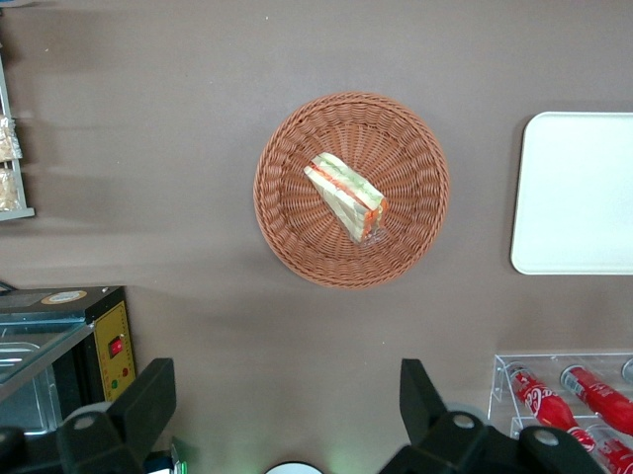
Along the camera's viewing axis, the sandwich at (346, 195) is 528 mm out.
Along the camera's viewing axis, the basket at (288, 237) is 613 mm out.
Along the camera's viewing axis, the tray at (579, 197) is 629 mm out.
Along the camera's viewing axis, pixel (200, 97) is 590 mm out.
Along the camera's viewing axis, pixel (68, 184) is 613 mm out.
